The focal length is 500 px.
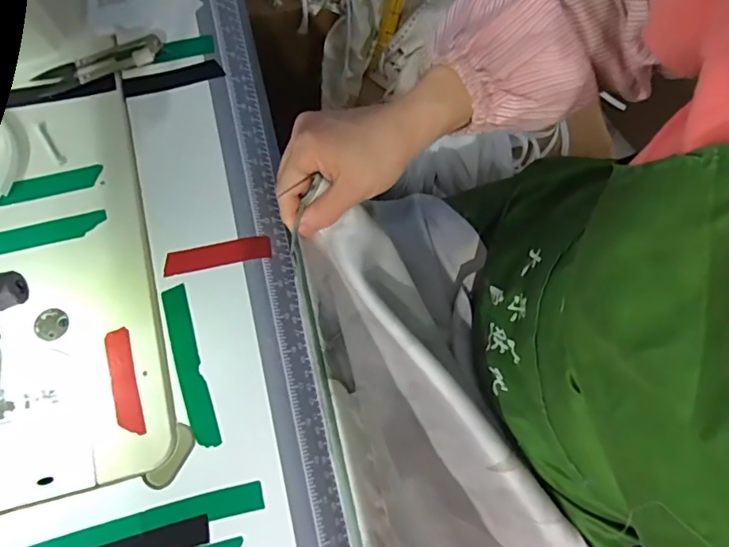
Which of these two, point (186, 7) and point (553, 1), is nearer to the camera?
point (553, 1)

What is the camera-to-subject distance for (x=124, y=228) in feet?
1.200

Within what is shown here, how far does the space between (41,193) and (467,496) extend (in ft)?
1.453

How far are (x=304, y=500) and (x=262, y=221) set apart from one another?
198 mm

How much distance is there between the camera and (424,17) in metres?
0.689

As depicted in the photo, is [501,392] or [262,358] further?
[501,392]

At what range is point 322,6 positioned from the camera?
2.089 feet

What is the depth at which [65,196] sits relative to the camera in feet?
1.213

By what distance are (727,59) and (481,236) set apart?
0.332m

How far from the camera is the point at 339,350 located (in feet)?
1.179

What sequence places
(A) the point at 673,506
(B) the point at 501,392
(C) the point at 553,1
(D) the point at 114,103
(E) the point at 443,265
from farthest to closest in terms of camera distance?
(E) the point at 443,265
(B) the point at 501,392
(D) the point at 114,103
(C) the point at 553,1
(A) the point at 673,506

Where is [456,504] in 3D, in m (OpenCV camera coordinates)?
(0.088, 0.221, 0.474)

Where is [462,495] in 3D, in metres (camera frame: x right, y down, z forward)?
(0.092, 0.209, 0.468)

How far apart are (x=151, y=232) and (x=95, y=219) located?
4.3cm

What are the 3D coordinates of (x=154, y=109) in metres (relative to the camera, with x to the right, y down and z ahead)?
(-0.165, -0.129, 0.390)

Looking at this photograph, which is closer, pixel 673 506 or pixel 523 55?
pixel 673 506

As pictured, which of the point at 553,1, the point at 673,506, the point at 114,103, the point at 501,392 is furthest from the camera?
the point at 501,392

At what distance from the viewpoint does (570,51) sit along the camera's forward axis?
12.98 inches

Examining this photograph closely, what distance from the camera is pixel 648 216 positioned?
0.770ft

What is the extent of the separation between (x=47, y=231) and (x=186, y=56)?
17.4 centimetres

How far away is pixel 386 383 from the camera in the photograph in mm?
452

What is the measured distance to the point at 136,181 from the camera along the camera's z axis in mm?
376

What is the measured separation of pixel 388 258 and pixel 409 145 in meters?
0.109
